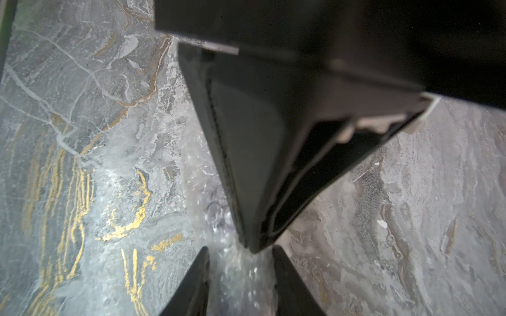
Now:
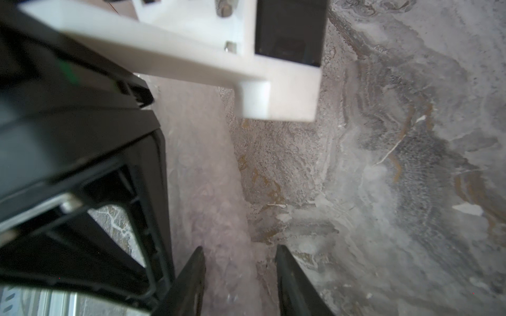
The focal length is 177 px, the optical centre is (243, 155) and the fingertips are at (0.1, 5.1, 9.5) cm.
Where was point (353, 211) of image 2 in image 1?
[331, 209]
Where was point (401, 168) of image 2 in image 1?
[361, 190]
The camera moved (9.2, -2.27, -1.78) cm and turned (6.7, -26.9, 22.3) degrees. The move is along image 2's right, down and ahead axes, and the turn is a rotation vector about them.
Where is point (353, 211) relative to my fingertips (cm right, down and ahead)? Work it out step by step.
Same point in image 1: (331, 209)
Lens distortion: small
With the camera's turn undone = (331, 209) rotated by (-6.7, 26.9, -22.3) degrees = (521, 186)
Disparity in x = 521 − 353 = 168 px
Pixels from centre = 521 − 243 = 278 px
Depth = (focal length × move right − pixels from centre × move ahead) / disparity = (177 × 9.2 − 278 × (-1.78)) / 168 = (1628.4 − (-494.84)) / 168 = 2123.24 / 168 = 12.6 cm
Right of the camera ≈ 7.9 cm
Down from the camera ≈ 3.7 cm
From the fingertips = (right, down, depth) − fingertips = (7.9, 3.7, 12.6) − (0.1, 5.1, 9.5) = (7.8, -1.4, 3.1) cm
Between the fingers? no
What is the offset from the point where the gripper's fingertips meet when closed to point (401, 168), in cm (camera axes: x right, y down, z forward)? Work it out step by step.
Same point in image 1: (361, 190)
Lens distortion: small
With the camera's turn undone = (361, 190) rotated by (-6.7, 26.9, -22.3) degrees = (578, 137)
Disparity in x = 578 − 401 = 177 px
Pixels from centre = 578 − 243 = 335 px
Depth = (focal length × move right − pixels from centre × move ahead) / disparity = (177 × 9.2 − 335 × (-1.78)) / 177 = (1628.4 − (-596.3)) / 177 = 2224.7 / 177 = 12.6 cm
Right of the camera = (x − centre x) × depth / focal length = (401 − 243) × 12.6 / 177 = 11.2 cm
Down from the camera = (y − centre y) × depth / focal length = (168 − 155) × 12.6 / 177 = 0.9 cm
From the fingertips = (right, down, depth) − fingertips = (11.2, 0.9, 12.6) − (0.1, 5.1, 9.5) = (11.1, -4.2, 3.1) cm
Between the fingers? no
